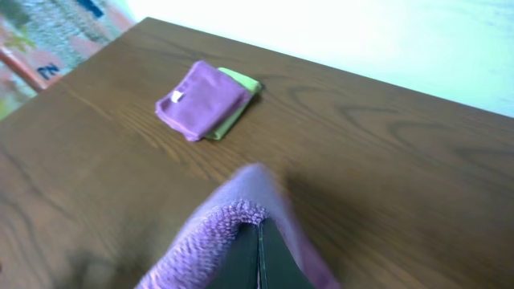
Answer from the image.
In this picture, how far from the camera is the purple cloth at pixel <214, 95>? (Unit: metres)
0.496
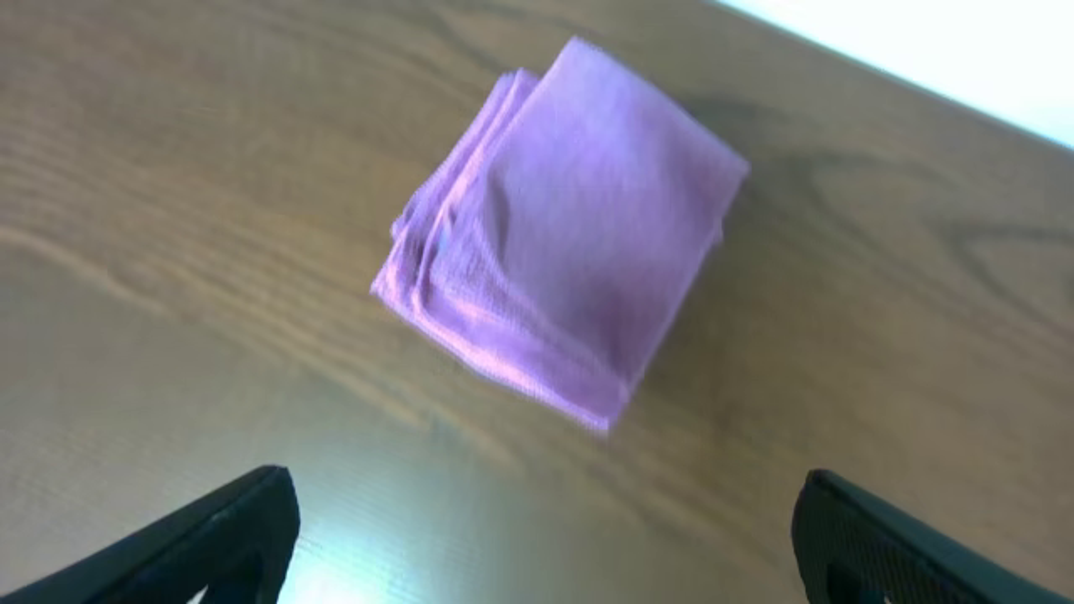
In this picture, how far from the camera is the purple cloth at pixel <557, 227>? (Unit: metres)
0.274
